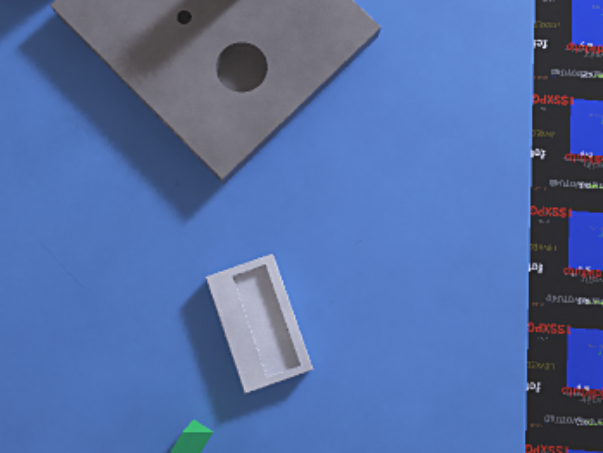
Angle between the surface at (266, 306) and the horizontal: 1 deg
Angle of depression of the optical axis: 83 deg
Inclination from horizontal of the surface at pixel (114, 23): 0 deg
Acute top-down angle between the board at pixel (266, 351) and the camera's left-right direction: 70 deg
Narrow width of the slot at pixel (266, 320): 1 inch
